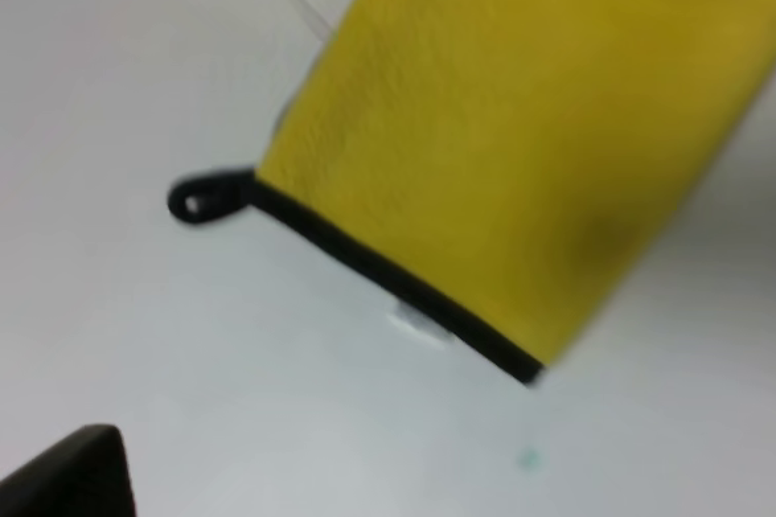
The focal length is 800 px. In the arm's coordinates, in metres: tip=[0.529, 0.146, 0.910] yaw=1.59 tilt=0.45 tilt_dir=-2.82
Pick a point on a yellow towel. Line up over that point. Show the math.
Yellow towel: at (506, 118)
Going straight down, the gripper lands at: (502, 376)
Gap right in the image ≈ 0.003 m
Gap up in the image ≈ 0.089 m
Image right, in the arm's axes = (cos(yaw), sin(yaw)) = (cos(1.59), sin(1.59)) = (-0.019, 1.000)
Image up, in the arm's axes = (-sin(yaw), cos(yaw)) = (-1.000, -0.019)
Move = gap right × image right + gap up × image up = 0.003 × (-0.019, 1.000) + 0.089 × (-1.000, -0.019) = (-0.089, 0.001) m
New position = tip + move = (0.529, 0.146) + (-0.089, 0.001) = (0.440, 0.147) m
Distance to move = √((-0.089)² + 0.001²) = 0.089 m
Lined up to begin with (within 0.02 m)? 0.089 ≥ 0.02, so no
